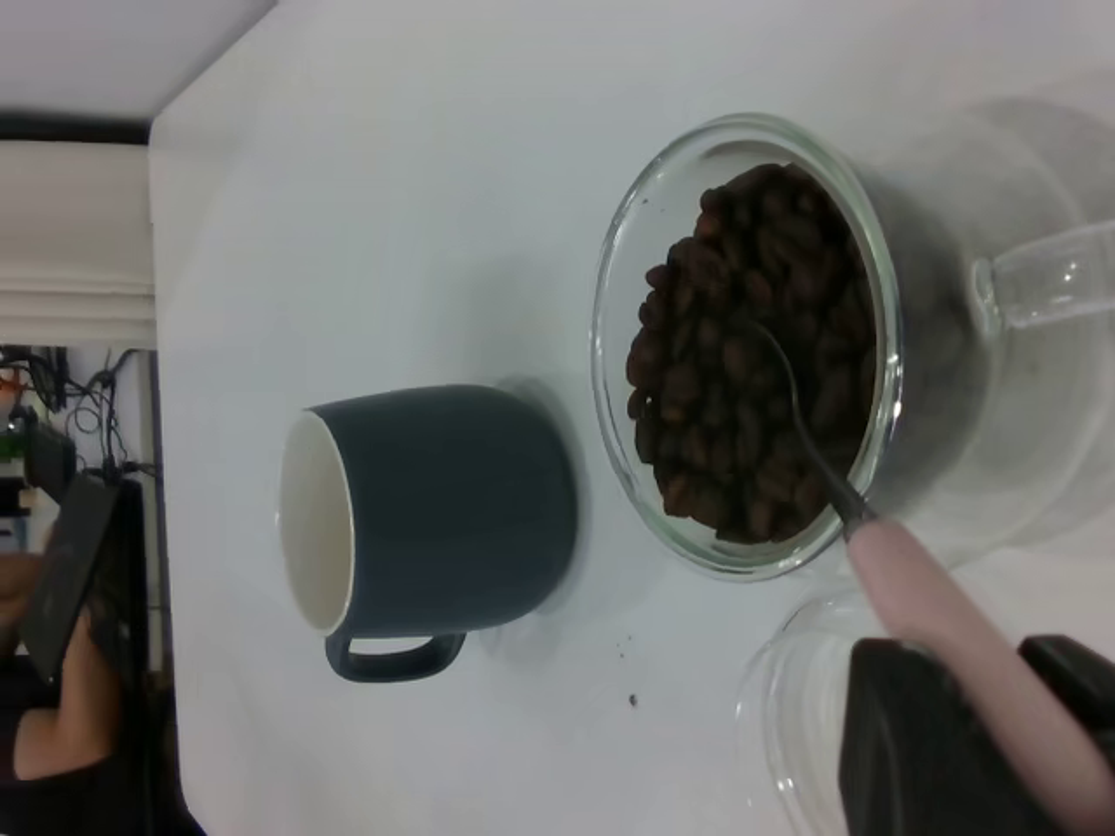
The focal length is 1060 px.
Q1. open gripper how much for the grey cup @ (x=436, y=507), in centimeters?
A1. about 11.2 centimeters

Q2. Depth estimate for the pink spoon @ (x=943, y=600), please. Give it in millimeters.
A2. about 122 millimeters

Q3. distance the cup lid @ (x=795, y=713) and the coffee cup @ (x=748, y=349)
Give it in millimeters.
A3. about 137 millimeters

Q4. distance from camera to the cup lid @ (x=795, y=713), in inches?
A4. about 11.9 inches

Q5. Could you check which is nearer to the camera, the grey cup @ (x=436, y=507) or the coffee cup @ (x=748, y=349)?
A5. the coffee cup

